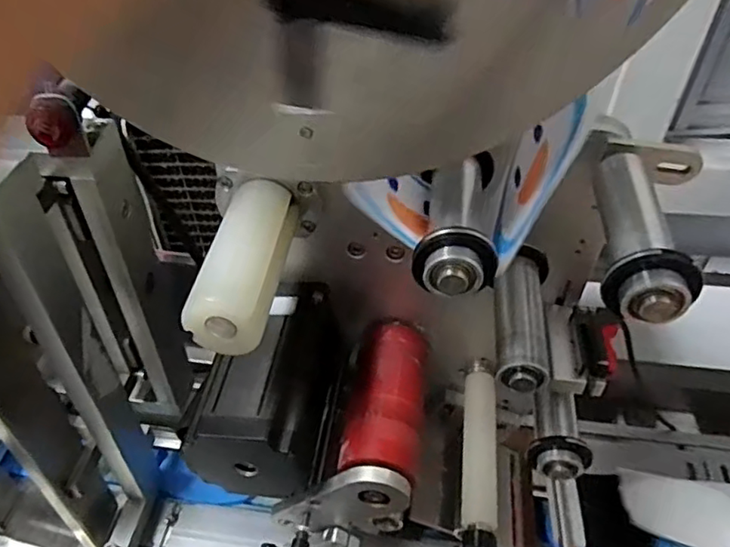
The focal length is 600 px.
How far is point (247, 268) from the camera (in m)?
0.371
